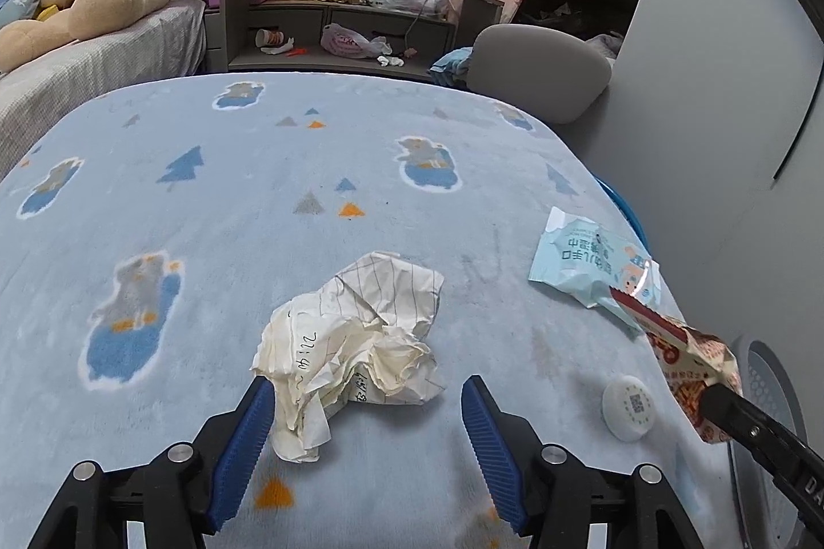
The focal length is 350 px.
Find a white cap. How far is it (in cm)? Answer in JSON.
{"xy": [628, 412], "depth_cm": 14.8}
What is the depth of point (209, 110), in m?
0.295
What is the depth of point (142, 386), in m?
0.133
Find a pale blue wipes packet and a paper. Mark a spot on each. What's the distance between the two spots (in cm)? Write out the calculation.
Pale blue wipes packet: at (581, 260), depth ≈ 19.4 cm
Paper: at (336, 345), depth ≈ 12.8 cm
Gap in the image plane ≈ 15.3 cm
Depth gap = 19.4 - 12.8 = 6.6 cm
Straight-line distance = √(gap in the image plane² + depth gap²) = √(15.3² + 6.6²) = 16.7 cm
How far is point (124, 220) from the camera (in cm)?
19.2
